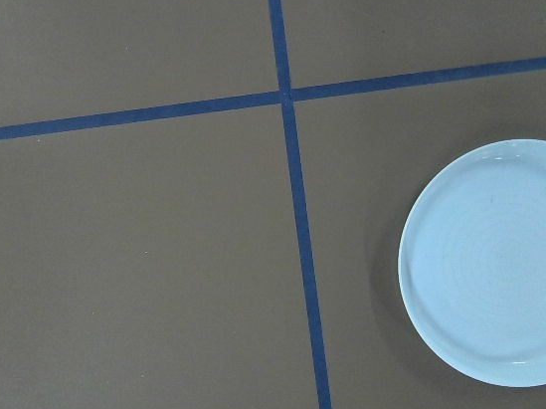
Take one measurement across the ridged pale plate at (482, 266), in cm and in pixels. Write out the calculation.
True size ≈ 17.7 cm
Edges: (471, 150), (471, 377)
Size in pixels = 377 − 150 = 227 px
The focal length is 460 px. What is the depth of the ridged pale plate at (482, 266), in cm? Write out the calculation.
Distance from the camera = focal length × true size / size in pixels = 460 × 17.7 / 227 = 35.9 cm
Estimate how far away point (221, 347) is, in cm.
37.0
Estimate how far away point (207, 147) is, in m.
0.364
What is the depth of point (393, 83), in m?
0.356
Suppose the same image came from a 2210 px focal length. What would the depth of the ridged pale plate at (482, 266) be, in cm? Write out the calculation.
Distance from the camera = focal length × true size / size in pixels = 2210 × 17.7 / 227 = 172.3 cm
